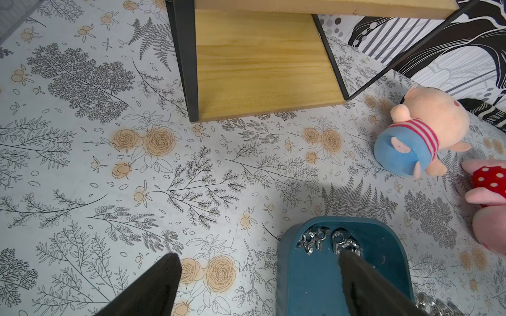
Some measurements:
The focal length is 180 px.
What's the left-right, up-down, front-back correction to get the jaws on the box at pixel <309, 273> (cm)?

right 7.4, down 15.7, forward 9.0

